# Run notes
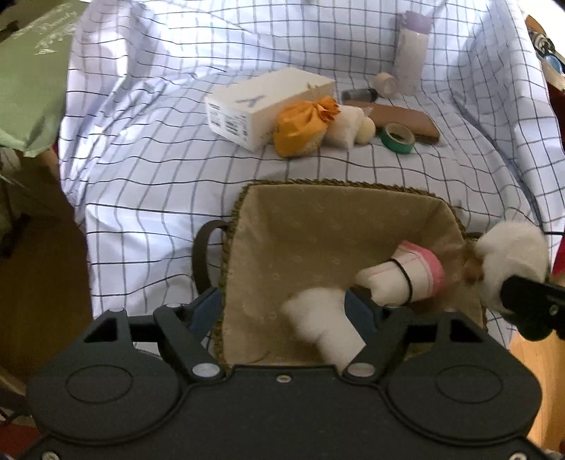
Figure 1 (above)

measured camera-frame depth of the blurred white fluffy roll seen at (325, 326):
21 cm
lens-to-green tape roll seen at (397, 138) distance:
32 cm
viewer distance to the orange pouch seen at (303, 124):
27 cm
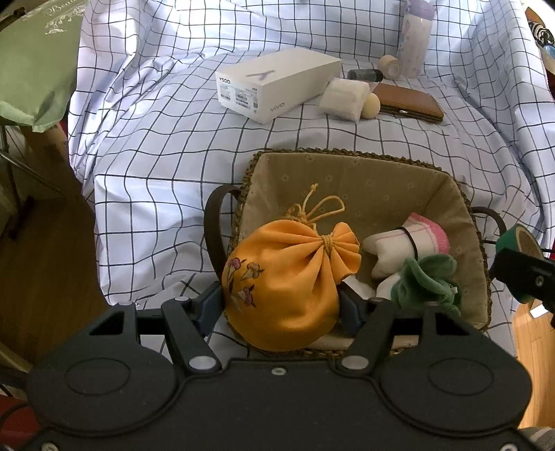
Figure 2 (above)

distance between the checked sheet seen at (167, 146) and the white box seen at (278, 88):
16 cm
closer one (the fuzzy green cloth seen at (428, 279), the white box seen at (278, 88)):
the fuzzy green cloth
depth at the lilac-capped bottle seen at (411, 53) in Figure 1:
39 cm
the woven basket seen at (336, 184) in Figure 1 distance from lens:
26 cm
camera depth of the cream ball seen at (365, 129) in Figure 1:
31 cm
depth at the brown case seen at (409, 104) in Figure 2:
32 cm
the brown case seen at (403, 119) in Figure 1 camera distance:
34 cm
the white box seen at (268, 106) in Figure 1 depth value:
28 cm
